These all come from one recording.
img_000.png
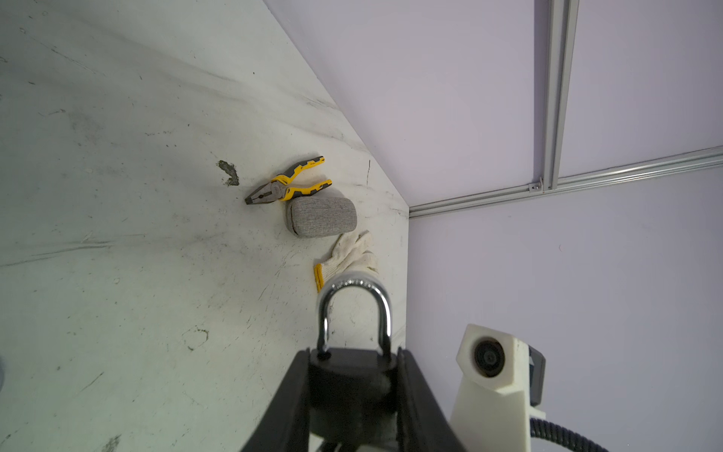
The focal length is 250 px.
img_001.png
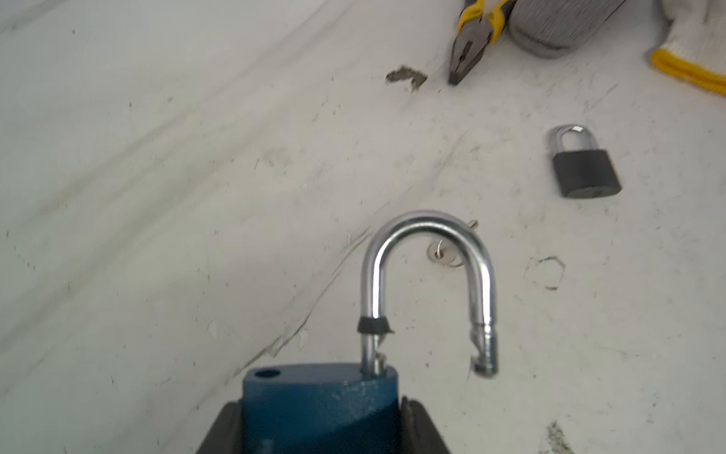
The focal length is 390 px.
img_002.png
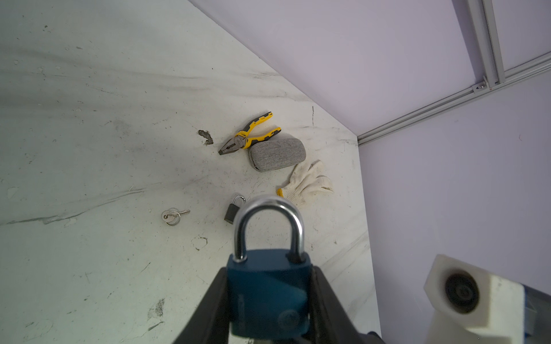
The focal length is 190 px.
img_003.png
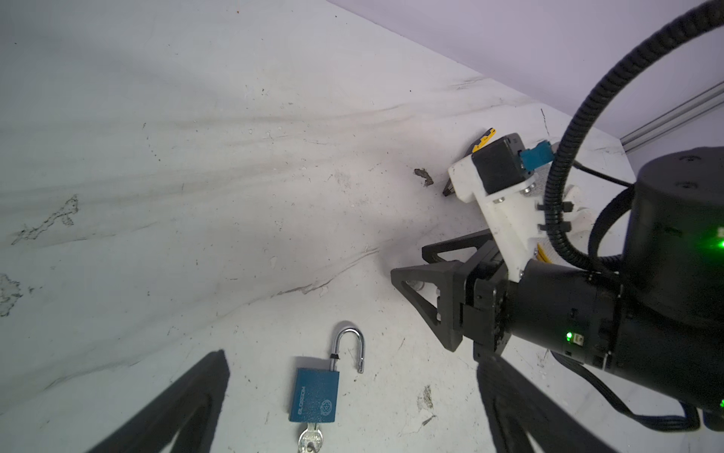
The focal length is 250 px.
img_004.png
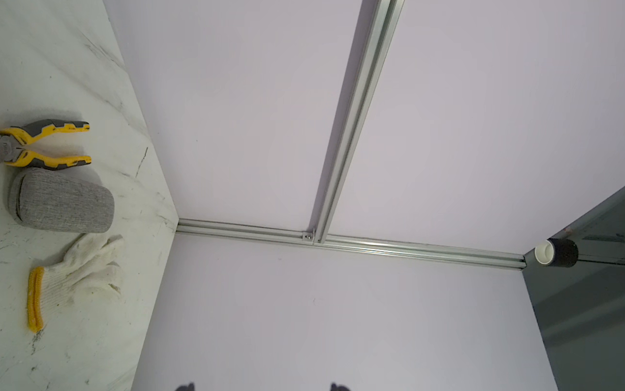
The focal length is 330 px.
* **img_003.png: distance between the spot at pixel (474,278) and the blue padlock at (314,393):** 153mm.
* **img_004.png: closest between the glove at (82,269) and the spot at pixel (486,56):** The glove at (82,269).
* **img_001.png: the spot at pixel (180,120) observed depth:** 300mm.
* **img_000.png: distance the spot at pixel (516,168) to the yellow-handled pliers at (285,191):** 619mm.
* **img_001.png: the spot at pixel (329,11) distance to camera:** 346mm.
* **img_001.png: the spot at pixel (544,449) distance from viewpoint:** 210mm.
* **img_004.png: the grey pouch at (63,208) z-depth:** 316mm.
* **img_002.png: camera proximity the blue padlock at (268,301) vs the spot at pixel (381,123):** The blue padlock at (268,301).
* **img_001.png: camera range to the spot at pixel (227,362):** 226mm.
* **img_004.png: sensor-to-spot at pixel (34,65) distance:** 310mm.
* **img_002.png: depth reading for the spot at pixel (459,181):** 550mm.
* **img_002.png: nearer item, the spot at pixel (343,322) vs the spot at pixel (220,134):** The spot at pixel (343,322).
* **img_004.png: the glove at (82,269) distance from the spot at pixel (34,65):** 234mm.
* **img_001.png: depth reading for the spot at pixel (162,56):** 330mm.
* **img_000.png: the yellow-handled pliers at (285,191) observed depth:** 355mm.
